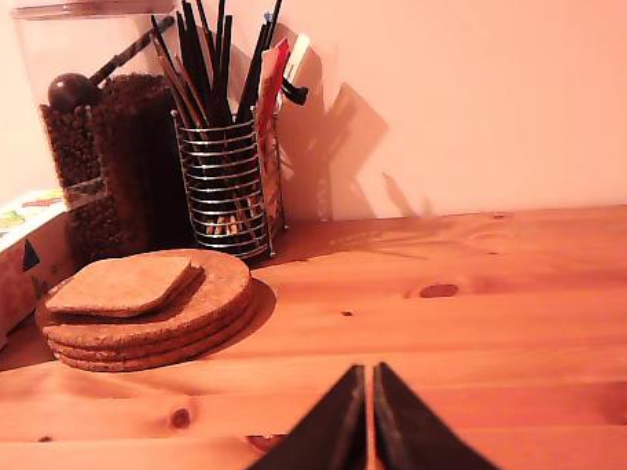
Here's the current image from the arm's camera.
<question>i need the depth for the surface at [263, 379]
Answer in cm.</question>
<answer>About 44.7 cm from the camera.</answer>
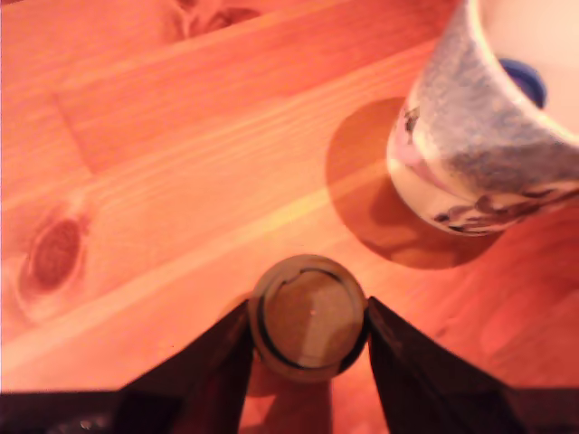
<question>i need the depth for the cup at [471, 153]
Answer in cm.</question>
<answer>About 12.9 cm from the camera.</answer>
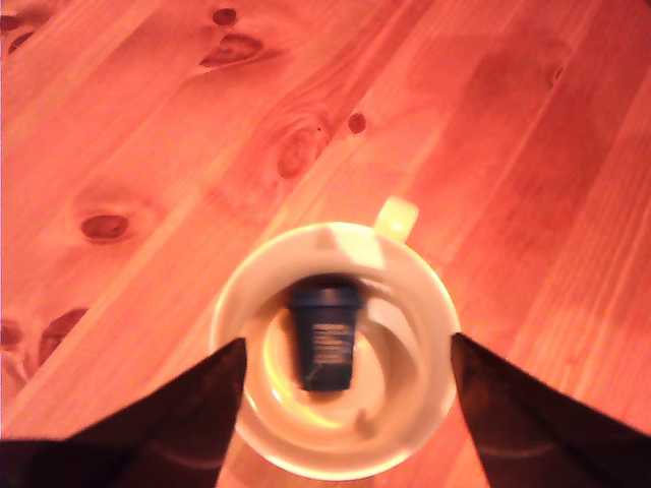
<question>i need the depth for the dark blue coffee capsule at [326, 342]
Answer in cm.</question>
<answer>About 19.5 cm from the camera.</answer>
